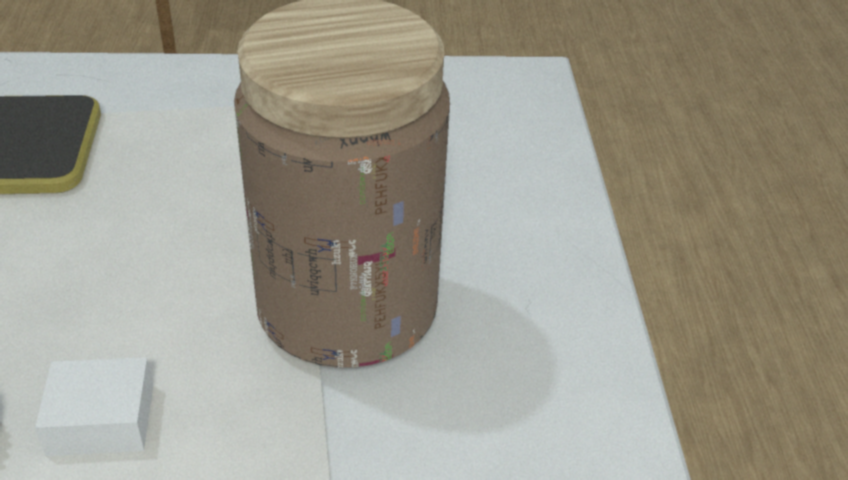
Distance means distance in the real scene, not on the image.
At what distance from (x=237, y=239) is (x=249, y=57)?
0.427 ft

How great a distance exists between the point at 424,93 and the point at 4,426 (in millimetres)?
184

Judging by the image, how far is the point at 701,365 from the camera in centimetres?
161.7

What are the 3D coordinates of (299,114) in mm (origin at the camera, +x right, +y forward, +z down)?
(-36, 286, -37)

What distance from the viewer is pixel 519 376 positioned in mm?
364

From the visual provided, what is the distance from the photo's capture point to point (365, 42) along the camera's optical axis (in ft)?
1.001

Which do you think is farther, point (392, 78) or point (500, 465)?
point (500, 465)

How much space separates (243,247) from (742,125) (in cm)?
191.8

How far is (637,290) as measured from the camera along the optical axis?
1745 millimetres

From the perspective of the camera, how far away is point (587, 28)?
2.444 meters

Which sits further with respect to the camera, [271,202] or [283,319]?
[283,319]

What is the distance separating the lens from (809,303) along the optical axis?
1736mm

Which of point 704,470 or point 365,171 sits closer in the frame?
point 365,171

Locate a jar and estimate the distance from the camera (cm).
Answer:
(343, 176), 29.6 cm

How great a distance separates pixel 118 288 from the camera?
1.271 ft

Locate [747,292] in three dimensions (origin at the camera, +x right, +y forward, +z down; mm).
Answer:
(576, 1751, 93)

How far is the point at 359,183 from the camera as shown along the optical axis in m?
0.298

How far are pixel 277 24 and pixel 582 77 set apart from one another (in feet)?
6.647
